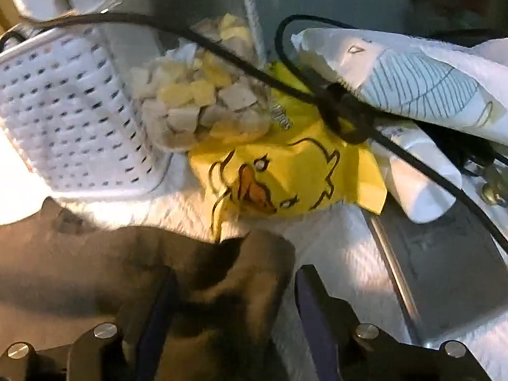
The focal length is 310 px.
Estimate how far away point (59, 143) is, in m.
0.16
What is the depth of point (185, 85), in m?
0.13
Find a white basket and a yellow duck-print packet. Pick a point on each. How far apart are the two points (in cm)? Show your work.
White basket: at (54, 90), depth ≈ 13.0 cm
Yellow duck-print packet: at (299, 169), depth ≈ 13.3 cm
Offset across the image ≈ 12.5 cm
Depth offset = 13.3 − 13.0 = 0.3 cm
Distance = √(offset across the image² + depth offset²) = √(12.5² + 0.3²) = 12.5 cm
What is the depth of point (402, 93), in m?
0.10
